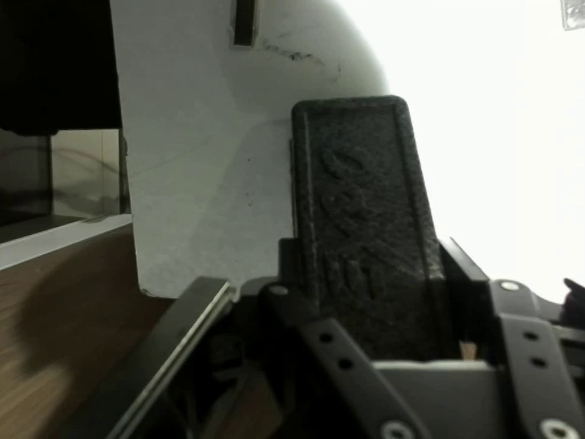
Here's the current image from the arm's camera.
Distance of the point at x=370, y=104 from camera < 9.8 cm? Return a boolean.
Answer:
False
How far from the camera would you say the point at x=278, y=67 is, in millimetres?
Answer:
219 mm.
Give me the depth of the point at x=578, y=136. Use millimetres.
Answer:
198 mm.
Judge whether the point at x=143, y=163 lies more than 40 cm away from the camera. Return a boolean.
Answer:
False
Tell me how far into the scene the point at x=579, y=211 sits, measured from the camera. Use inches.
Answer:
8.0 in.
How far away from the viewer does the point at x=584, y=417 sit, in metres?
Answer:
0.072 m.
